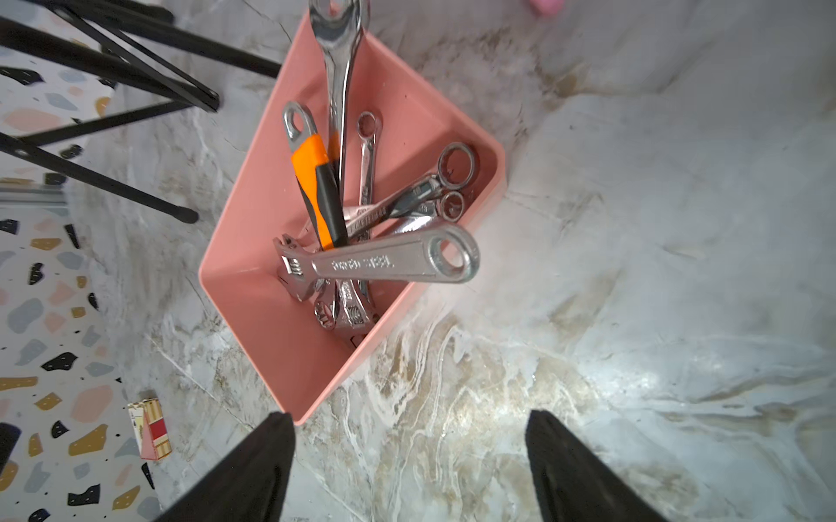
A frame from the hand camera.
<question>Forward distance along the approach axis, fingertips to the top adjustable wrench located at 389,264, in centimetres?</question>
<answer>8.1</answer>
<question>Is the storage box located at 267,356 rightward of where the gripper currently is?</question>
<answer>no</answer>
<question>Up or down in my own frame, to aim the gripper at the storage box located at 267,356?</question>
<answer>down</answer>
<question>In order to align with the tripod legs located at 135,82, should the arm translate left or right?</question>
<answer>left</answer>
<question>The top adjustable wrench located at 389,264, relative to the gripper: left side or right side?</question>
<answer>left</answer>
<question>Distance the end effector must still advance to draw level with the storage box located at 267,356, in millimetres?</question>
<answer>119</answer>
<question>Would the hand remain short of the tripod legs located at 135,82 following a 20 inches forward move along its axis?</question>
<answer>no</answer>
